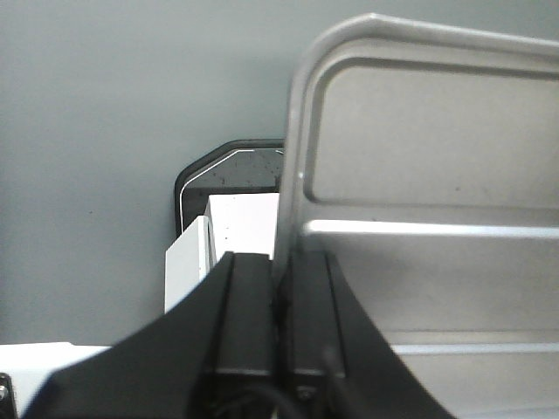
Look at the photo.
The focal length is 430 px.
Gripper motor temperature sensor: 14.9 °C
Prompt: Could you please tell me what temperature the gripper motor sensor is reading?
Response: The gripper motor temperature sensor reads 14.9 °C.

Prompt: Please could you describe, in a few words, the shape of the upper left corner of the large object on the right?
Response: Smoothly rounded

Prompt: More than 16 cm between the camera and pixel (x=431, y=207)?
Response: no

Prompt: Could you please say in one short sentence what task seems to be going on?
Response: The gripper seems to be reaching for or handling the rim of a beige tray-like object.

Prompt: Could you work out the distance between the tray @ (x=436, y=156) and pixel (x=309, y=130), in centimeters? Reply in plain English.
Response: The tray @ (x=436, y=156) and pixel (x=309, y=130) are 3.4 cm apart.

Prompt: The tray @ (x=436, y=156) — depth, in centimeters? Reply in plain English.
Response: The distance between the lens and the tray @ (x=436, y=156) is 11.3 cm.

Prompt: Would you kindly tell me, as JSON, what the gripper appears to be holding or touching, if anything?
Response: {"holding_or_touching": "the rim of a beige, tray-like object"}

